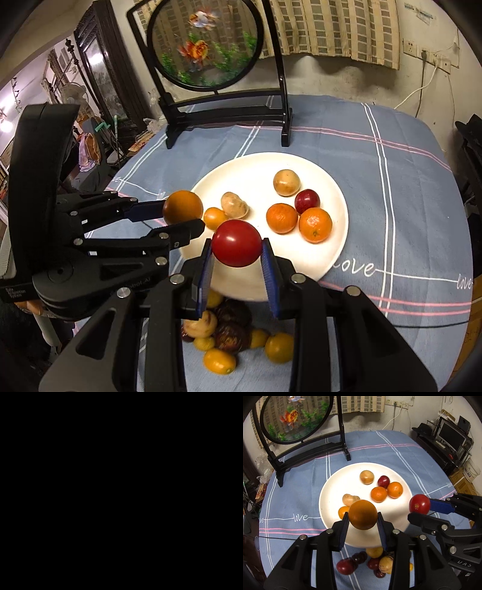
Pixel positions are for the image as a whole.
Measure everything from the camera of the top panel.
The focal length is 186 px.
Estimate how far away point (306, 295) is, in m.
0.062
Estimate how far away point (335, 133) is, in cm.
36.5
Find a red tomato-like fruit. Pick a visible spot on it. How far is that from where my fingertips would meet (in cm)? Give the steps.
Where the fingertips would meet: at (240, 248), depth ≈ 12.9 cm
Red tomato-like fruit: at (237, 243), depth ≈ 10.2 cm
Forward = object depth - fingertip depth = 10.2 - 12.9 = -2.7 cm
Right of the fingertips ≈ -0.2 cm
Down from the fingertips ≈ -1.1 cm
Distance = sqrt(forward^2 + right^2 + down^2) = sqrt((-2.7)^2 + (-0.2)^2 + (-1.1)^2) = 2.9 cm
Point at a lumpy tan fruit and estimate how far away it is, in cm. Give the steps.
Pixel: (234, 205)
Edges: (222, 196), (244, 217)
Size in pixels = sqrt((244 - 222)^2 + (217 - 196)^2) = 30 px
Actual size ≈ 4.6 cm
Distance = focal length * actual size / size in pixels = 186 * 4.6 / 30 = 28.5 cm
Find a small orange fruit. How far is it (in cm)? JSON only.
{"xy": [215, 218], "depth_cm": 27.0}
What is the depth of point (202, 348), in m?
0.171
